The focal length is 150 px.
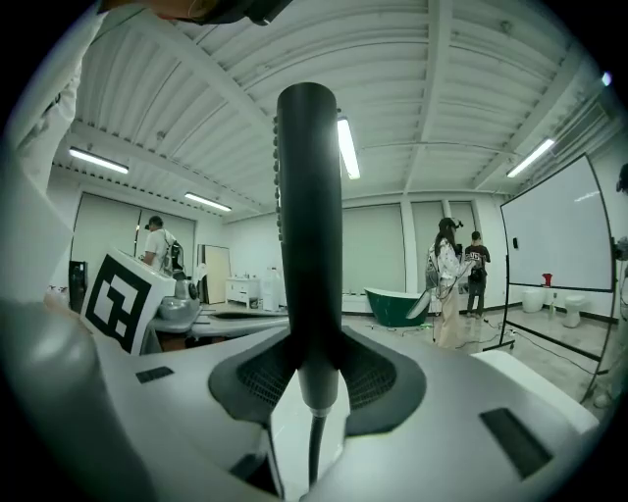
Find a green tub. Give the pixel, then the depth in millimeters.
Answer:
(396,302), 2738 millimeters

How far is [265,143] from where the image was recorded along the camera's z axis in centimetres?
235.4

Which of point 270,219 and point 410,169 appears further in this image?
point 270,219

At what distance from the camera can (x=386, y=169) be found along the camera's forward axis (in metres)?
2.95

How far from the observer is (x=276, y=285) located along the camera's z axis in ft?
15.15

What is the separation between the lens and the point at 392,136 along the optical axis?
6.805 feet

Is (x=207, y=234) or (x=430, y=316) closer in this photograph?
(x=430, y=316)

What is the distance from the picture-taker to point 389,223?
3761 millimetres

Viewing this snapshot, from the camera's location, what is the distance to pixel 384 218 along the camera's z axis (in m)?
3.81

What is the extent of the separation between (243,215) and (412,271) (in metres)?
5.84

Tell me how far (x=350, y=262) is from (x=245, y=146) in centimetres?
374.4

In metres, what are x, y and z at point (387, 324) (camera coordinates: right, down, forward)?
(1.564, 1.569, 2.819)

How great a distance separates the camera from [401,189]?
11.014 feet

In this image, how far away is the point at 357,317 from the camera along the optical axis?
3573 mm

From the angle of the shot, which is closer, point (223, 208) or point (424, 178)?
point (424, 178)

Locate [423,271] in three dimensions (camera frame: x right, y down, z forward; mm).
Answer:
(2805, 511, 3300)

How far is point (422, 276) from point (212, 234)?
7302 mm

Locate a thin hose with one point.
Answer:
[314,446]

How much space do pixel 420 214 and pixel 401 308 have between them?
250.8 cm
